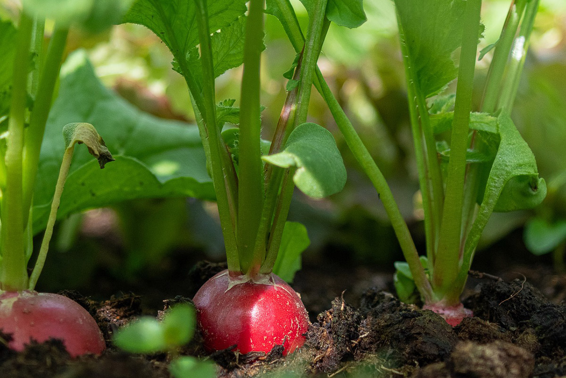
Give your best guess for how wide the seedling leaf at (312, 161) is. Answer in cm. approximately 1.5 centimetres
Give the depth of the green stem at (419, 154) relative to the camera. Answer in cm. approximately 21.1 centimetres
